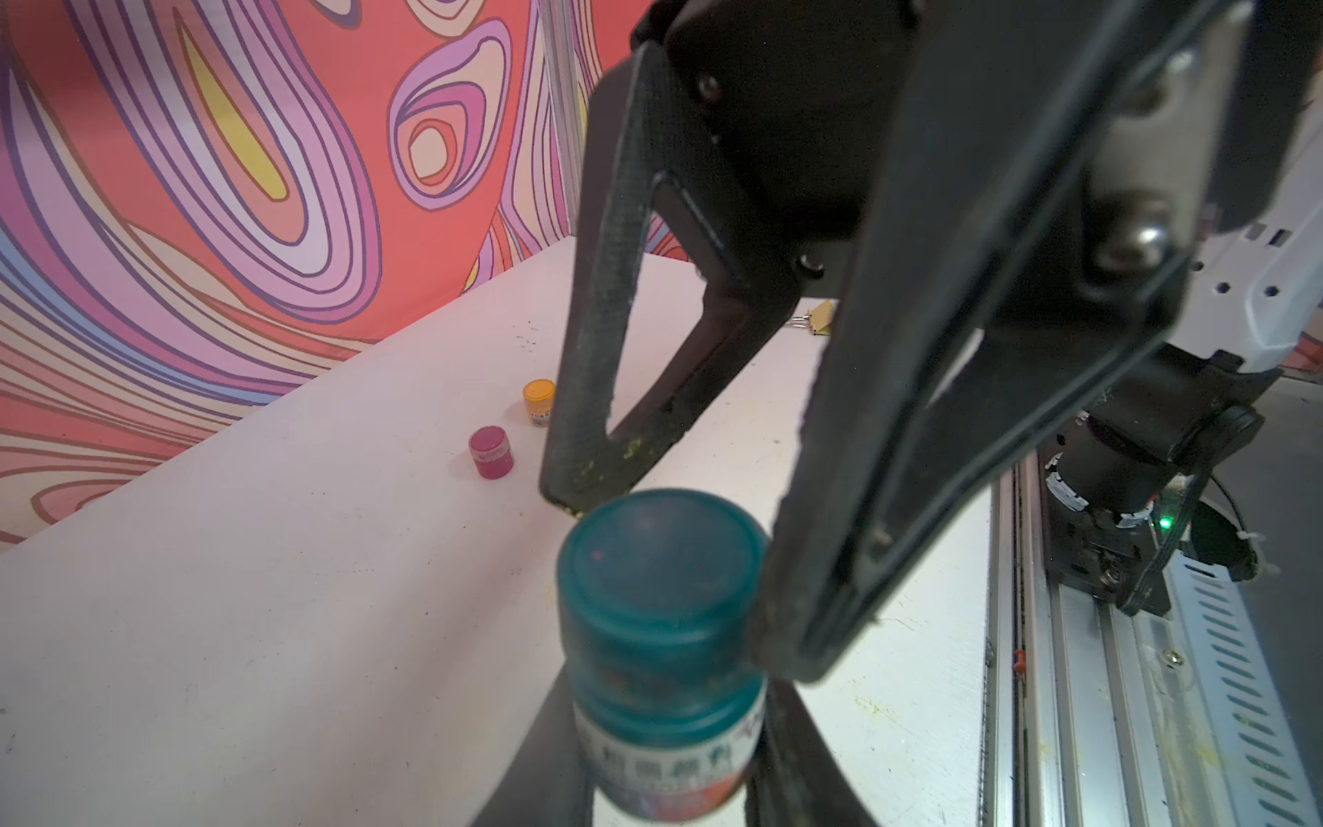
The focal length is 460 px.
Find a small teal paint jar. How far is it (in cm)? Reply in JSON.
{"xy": [666, 752], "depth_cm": 6.0}
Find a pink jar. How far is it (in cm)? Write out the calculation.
Pixel: (489, 453)
Opposite edges: (484, 426), (498, 478)
Size in the image = sqrt((498 - 484)^2 + (478 - 426)^2) = 54 px
Real size ≈ 4.6 cm
Distance from the camera = focal length * real size / size in the image = 460 * 4.6 / 54 = 39.2 cm
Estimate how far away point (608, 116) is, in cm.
8.7
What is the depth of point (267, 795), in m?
0.258
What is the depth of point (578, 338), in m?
0.084
